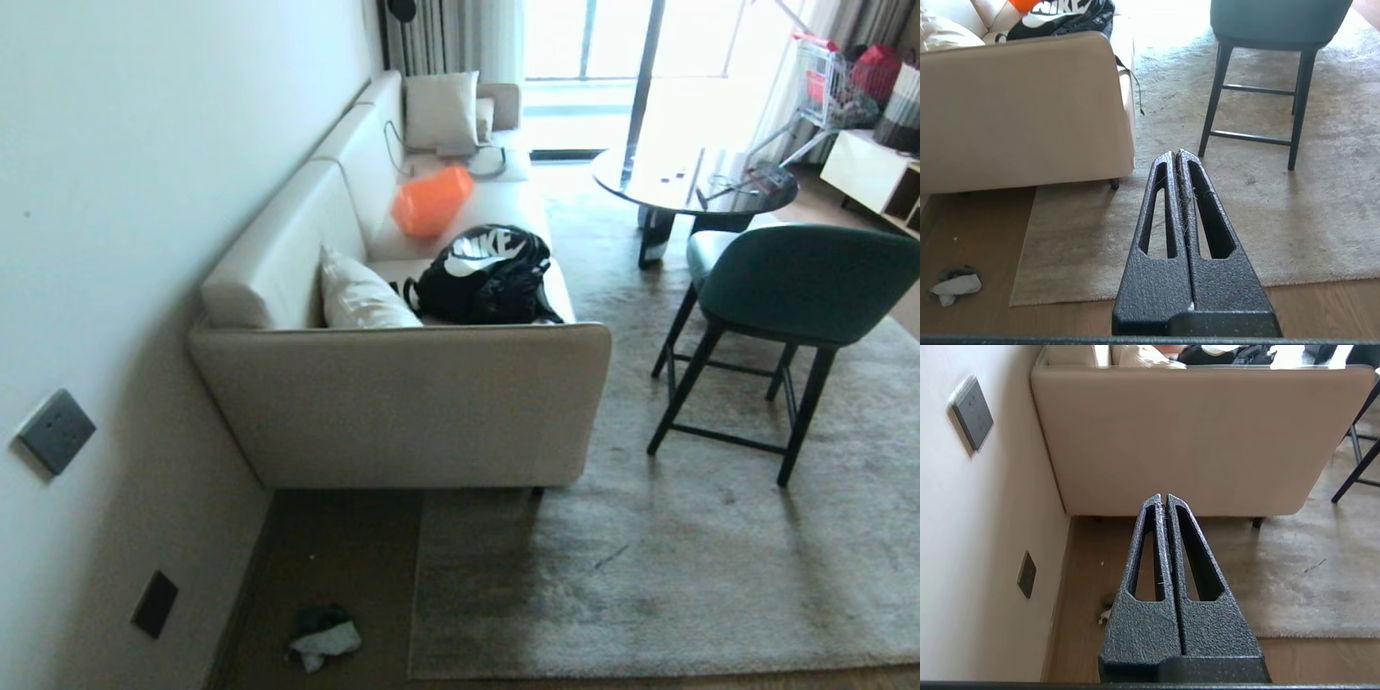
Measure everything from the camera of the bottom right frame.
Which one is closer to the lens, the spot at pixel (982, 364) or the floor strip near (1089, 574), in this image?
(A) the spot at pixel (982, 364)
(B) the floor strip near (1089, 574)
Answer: (A)
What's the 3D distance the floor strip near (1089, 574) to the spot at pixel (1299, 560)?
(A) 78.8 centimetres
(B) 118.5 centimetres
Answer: (A)
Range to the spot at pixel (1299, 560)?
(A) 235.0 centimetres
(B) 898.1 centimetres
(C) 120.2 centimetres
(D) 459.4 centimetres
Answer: (C)
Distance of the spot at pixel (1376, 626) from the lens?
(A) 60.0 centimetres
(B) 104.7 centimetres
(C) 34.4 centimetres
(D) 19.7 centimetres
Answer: (B)
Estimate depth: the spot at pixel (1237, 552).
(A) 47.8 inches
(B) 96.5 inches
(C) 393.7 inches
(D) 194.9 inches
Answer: (A)
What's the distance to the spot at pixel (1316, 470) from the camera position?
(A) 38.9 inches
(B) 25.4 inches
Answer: (A)
